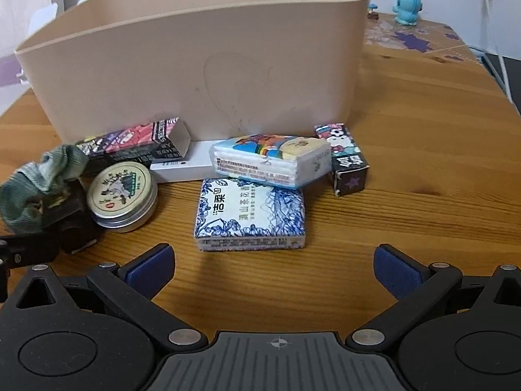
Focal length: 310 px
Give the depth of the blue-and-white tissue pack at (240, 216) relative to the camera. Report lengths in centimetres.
17 centimetres.

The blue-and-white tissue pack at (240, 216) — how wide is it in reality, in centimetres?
4 centimetres.

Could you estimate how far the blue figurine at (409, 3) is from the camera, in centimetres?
45 centimetres.

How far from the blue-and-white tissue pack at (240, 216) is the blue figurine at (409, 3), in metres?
0.49 metres.

